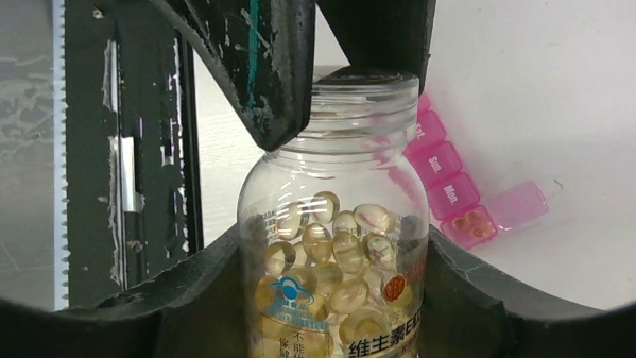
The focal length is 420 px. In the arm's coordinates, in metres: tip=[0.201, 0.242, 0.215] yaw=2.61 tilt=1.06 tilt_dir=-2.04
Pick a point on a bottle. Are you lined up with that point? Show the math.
Bottle: at (333, 212)
Going straight down, the gripper lands at: (334, 221)
Gap right in the image ≈ 0.005 m
Gap up in the image ≈ -0.001 m
Image right, in the arm's axes = (cos(yaw), sin(yaw)) = (cos(2.61), sin(2.61)) = (-0.862, 0.507)
Image up, in the arm's axes = (-sin(yaw), cos(yaw)) = (-0.507, -0.862)
Move = gap right × image right + gap up × image up = 0.005 × (-0.862, 0.507) + (-0.001) × (-0.507, -0.862) = (-0.004, 0.003) m
Goal = tip + move = (0.201, 0.242) + (-0.004, 0.003) = (0.197, 0.245) m
Distance to move = √((-0.004)² + 0.003²) = 0.005 m
Lined up (within 0.02 m)? 0.005 < 0.02, so yes
